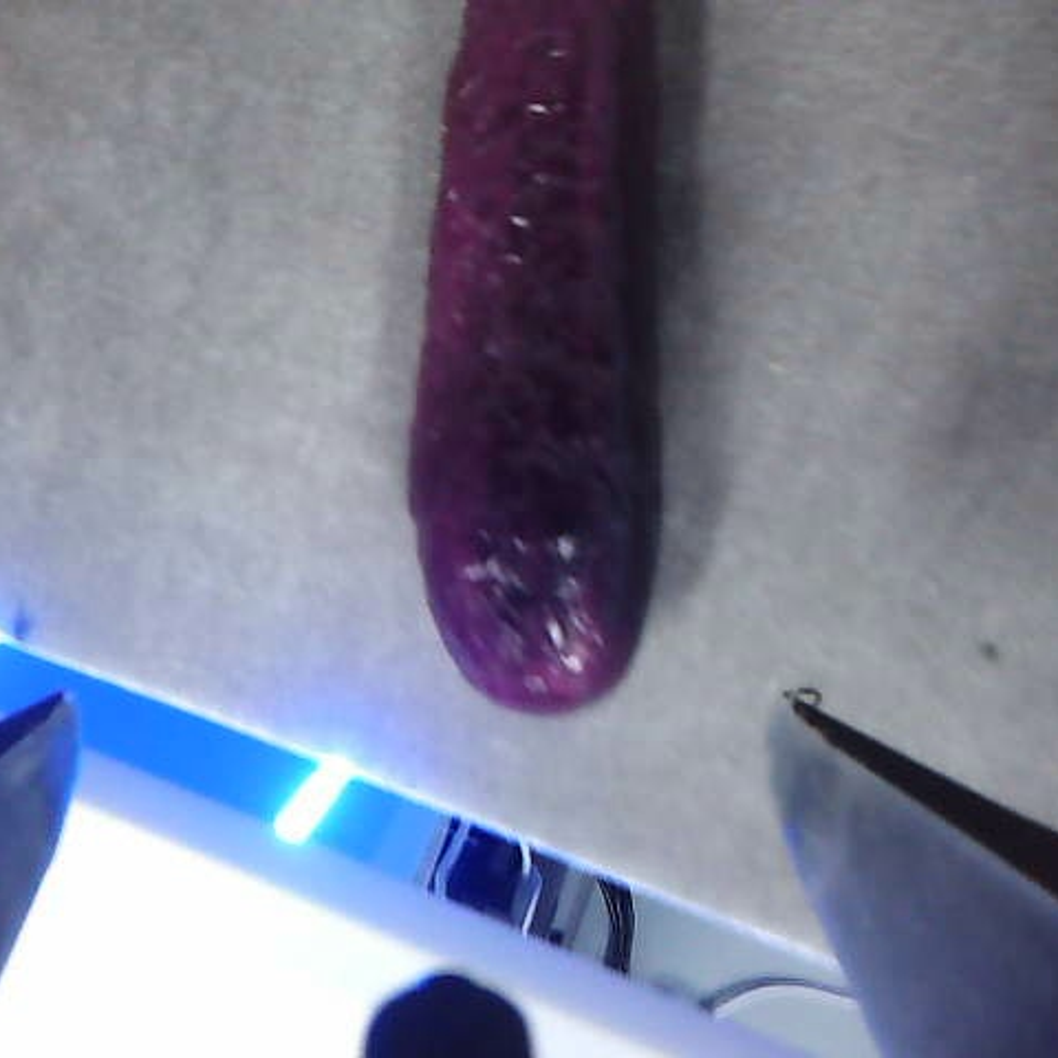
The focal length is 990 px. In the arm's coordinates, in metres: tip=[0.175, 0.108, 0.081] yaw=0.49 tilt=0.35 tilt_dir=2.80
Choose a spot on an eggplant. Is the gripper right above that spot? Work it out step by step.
Eggplant: pixel (541, 353)
Where the gripper would land: (487, 650)
Error right in the image ≈ 0.008 m
Error up in the image ≈ 0.050 m
Image right, in the arm's axes = (cos(yaw), sin(yaw)) = (cos(0.49), sin(0.49)) = (0.882, 0.471)
Image up, in the arm's axes = (-sin(yaw), cos(yaw)) = (-0.471, 0.882)
Move = error right * image right + error up * image up = 0.008 * (0.882, 0.471) + 0.050 * (-0.471, 0.882) = (-0.016, 0.048) m
Goal = tip + move = (0.175, 0.108) + (-0.016, 0.048) = (0.159, 0.156) m
Distance to move = sqrt((-0.016)^2 + 0.048^2) = 0.051 m
Lined up (within 0.02 m)? 0.051 >= 0.02, so no
